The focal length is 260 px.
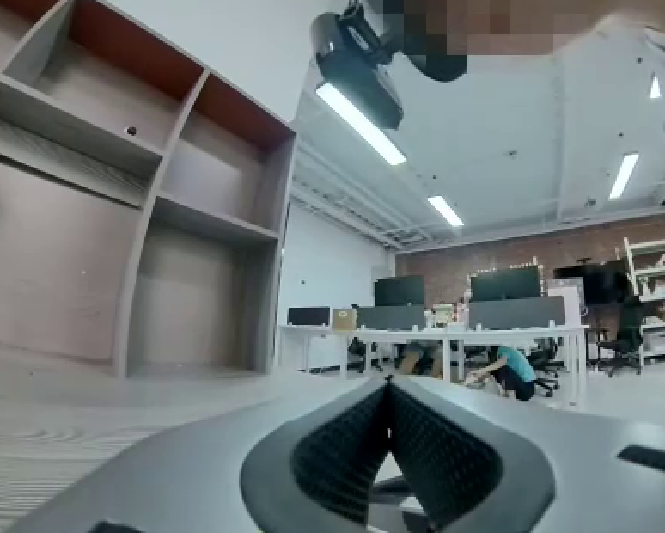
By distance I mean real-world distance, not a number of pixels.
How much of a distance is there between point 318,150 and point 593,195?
4.402 meters

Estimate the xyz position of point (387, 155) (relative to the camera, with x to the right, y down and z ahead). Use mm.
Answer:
(534, -1142, 2472)

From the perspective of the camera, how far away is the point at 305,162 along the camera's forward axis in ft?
10.772

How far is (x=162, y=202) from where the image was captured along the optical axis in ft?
1.304

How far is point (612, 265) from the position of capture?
2730 mm

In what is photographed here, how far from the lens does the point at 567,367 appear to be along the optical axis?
2747 mm

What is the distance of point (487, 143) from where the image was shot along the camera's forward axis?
8.376 feet

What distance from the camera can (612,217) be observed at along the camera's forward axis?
2.939 meters

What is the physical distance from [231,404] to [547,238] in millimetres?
5313

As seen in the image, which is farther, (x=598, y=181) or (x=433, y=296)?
(x=433, y=296)

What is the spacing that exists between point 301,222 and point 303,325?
66.86 inches

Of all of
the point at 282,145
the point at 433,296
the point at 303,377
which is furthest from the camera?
the point at 433,296

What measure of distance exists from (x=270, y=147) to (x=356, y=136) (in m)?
2.483

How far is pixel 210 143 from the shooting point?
0.580m

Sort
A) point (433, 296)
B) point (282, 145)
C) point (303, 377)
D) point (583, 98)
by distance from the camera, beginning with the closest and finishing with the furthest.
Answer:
point (303, 377) < point (282, 145) < point (583, 98) < point (433, 296)

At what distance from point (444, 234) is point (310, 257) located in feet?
8.814

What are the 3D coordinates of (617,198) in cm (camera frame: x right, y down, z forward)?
(470.3, -115.6, 263.8)

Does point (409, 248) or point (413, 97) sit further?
point (409, 248)

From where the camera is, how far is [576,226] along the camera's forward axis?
3373 mm

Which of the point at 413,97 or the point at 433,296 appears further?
the point at 433,296

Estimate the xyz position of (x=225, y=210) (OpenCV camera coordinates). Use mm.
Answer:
(-255, -130, 605)

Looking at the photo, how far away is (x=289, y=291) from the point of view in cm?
393.5

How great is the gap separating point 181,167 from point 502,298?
2348 millimetres
